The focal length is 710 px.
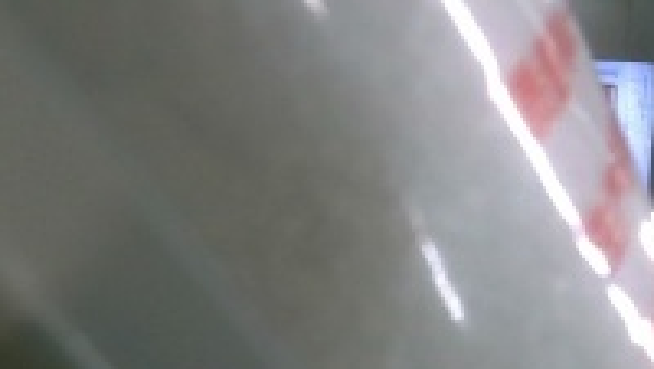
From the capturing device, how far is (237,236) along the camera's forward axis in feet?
0.17

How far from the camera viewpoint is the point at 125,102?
1.95 inches

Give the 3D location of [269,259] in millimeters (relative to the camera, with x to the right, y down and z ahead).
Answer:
(-4, 5, 51)

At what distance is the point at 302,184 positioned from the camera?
0.05m

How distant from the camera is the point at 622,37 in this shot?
3.33 m

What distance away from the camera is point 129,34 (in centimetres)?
5.1

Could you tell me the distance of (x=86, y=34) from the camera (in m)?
0.05

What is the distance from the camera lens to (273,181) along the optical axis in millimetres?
50

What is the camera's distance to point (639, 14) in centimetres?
330.8

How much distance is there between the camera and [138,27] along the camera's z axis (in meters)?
0.05
